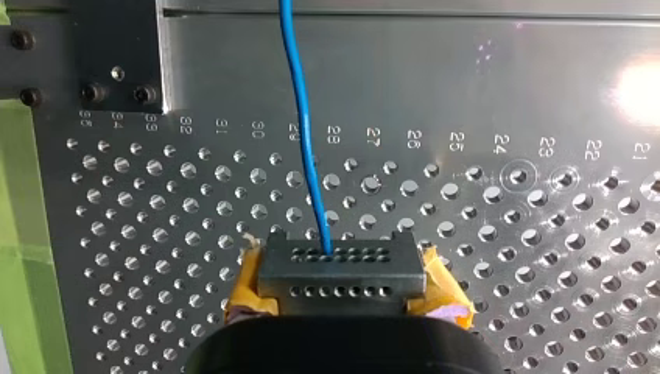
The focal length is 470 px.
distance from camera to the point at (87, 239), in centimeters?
around 28.3 cm

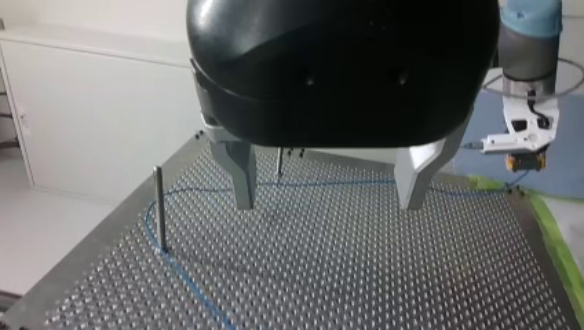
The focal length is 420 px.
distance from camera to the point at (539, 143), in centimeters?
around 65.0 cm

